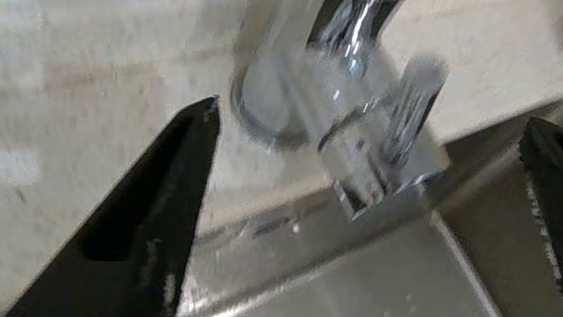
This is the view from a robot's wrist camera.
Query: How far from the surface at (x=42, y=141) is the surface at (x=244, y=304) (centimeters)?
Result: about 27.4 cm
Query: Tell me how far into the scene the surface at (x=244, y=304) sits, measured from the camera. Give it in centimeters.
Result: about 45.9 cm
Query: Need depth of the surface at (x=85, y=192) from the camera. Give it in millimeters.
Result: about 230 mm
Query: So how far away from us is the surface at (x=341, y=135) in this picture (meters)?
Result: about 0.204 m
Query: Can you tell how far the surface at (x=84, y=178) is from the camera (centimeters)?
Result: about 23.4 cm
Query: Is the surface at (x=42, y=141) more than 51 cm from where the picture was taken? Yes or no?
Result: no
